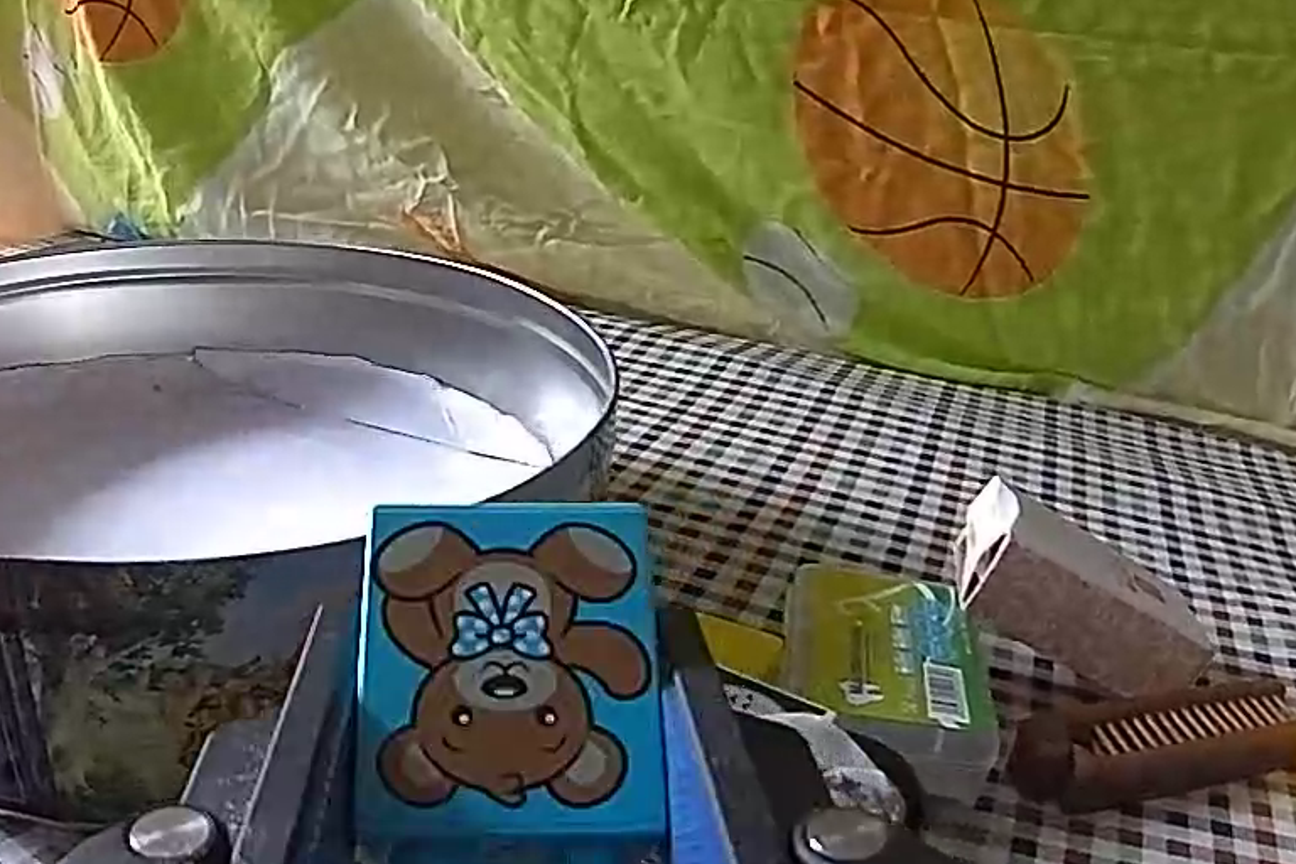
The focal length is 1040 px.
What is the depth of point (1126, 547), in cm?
33.7
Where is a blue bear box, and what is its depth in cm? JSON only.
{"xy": [508, 679], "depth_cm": 10.2}
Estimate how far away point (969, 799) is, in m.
0.203
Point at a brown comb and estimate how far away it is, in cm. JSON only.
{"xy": [1099, 755], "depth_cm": 20.8}
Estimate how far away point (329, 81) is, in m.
0.587
